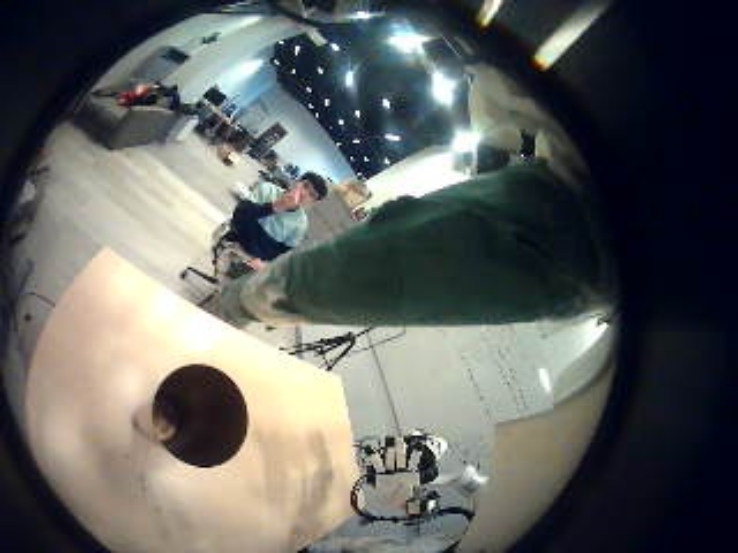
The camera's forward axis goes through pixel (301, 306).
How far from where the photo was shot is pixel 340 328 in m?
1.792

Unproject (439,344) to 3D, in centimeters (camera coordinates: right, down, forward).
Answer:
(102.1, 28.8, 108.8)

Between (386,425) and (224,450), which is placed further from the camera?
(386,425)

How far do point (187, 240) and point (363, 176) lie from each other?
597.9 centimetres

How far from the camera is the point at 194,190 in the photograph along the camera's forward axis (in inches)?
73.23

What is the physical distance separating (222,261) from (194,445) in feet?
3.300

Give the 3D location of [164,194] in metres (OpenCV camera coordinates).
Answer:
(-1.566, -1.258, 1.349)

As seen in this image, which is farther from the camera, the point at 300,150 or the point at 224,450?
the point at 300,150

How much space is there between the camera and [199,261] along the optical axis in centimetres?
148.3

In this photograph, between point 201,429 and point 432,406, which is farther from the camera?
point 432,406

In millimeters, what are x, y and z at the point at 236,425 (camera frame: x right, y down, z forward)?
(-79, 137, 166)

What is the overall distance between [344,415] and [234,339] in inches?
29.73

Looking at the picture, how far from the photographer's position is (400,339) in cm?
132.3

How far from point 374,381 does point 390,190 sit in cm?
275.7

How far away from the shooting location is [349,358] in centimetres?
153.4

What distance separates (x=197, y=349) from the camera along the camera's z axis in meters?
0.409

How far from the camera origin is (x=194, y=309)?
18.05 inches

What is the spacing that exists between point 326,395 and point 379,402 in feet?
2.136

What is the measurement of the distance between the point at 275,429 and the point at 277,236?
1135 mm

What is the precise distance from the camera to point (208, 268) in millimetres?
1554

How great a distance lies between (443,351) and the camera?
103.9 cm

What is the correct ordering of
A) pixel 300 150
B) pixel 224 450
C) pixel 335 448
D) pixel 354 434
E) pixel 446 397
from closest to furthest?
pixel 224 450
pixel 335 448
pixel 446 397
pixel 354 434
pixel 300 150

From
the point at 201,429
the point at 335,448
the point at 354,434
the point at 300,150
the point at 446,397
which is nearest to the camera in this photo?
the point at 201,429
